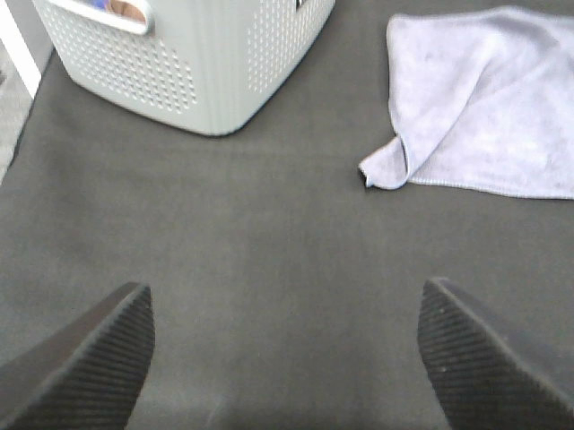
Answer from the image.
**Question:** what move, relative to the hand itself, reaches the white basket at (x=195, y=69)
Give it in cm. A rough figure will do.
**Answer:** left: 8 cm, then up: 4 cm, then forward: 32 cm

